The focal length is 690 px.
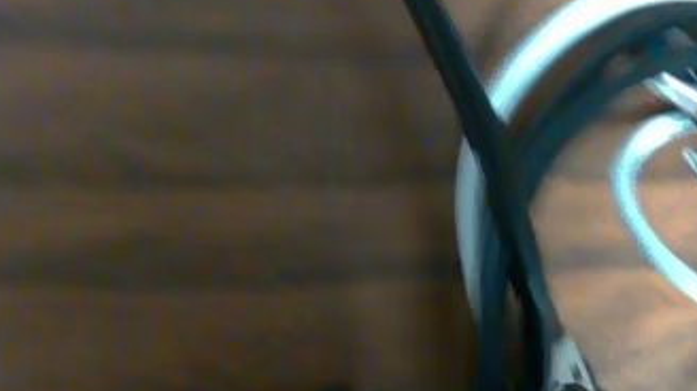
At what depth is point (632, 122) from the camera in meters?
0.114

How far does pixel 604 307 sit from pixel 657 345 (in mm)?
14

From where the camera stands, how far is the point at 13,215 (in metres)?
0.092

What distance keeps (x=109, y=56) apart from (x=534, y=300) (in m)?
0.066

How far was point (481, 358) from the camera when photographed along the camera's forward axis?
103 mm

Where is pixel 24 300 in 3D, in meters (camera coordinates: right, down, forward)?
(-0.039, 0.013, 0.092)

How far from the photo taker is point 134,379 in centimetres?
9.5

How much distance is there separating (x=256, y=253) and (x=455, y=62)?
4.0cm

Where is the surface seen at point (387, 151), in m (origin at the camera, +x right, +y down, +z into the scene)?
(0.006, -0.007, 0.104)

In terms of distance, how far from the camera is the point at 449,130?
106 mm

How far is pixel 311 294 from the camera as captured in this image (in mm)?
101

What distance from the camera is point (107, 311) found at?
9.4 cm

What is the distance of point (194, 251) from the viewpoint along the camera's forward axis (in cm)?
9.7

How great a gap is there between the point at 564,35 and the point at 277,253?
0.055 meters

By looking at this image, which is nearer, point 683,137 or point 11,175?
point 11,175

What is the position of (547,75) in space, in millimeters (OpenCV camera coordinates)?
(32, -19, 108)

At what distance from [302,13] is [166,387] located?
54mm

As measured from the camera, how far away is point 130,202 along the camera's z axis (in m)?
0.095

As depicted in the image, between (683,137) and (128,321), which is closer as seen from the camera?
(128,321)

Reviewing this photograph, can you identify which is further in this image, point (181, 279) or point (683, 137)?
point (683, 137)
